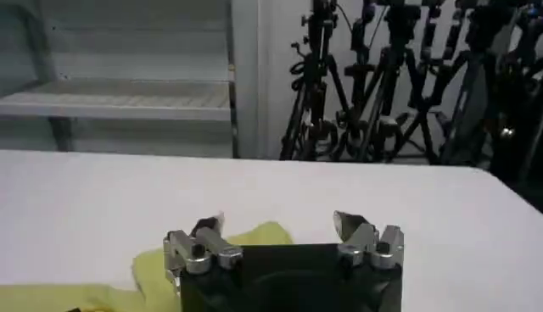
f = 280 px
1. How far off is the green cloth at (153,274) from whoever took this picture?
around 9.8 in
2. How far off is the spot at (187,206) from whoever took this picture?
around 13.5 in
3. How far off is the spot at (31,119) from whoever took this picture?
around 50.1 in
